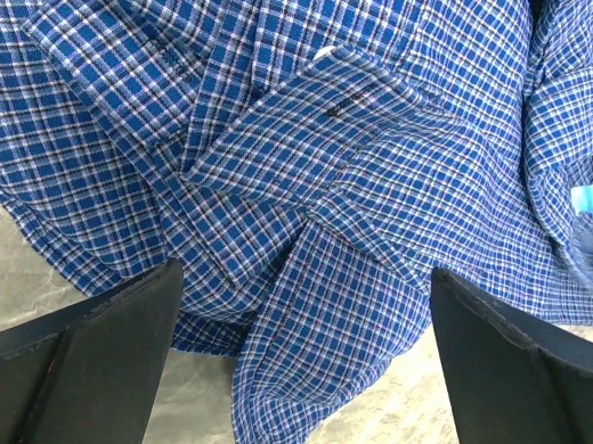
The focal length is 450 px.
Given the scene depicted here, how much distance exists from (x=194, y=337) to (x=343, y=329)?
68mm

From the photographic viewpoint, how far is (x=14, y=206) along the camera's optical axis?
163 millimetres

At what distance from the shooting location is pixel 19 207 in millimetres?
164

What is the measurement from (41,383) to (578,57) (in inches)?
10.56

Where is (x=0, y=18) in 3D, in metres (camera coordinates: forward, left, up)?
(0.145, 0.093, 0.064)

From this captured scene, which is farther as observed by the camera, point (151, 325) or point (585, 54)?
point (585, 54)

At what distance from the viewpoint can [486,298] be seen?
0.110 metres

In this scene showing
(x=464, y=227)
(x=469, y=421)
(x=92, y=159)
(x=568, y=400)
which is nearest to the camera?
(x=568, y=400)

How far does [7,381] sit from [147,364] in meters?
0.055

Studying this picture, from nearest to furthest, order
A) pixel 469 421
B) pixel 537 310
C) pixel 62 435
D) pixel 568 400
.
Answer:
pixel 568 400, pixel 62 435, pixel 469 421, pixel 537 310

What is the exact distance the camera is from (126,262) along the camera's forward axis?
18.1cm

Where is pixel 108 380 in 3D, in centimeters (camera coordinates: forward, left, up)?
(10.2, 4.2, -3.6)

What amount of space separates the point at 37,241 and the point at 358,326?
129mm

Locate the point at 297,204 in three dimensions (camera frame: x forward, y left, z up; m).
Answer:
(0.172, 0.000, 0.007)

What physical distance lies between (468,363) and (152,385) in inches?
3.39

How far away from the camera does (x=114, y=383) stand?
105 millimetres

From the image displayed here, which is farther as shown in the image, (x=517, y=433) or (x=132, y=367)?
(x=132, y=367)

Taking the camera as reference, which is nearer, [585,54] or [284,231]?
[284,231]

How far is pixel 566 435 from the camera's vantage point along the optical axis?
0.064 meters

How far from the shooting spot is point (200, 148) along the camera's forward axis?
15.4cm

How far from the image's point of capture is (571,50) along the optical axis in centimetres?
22.1

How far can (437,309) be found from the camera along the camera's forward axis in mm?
137
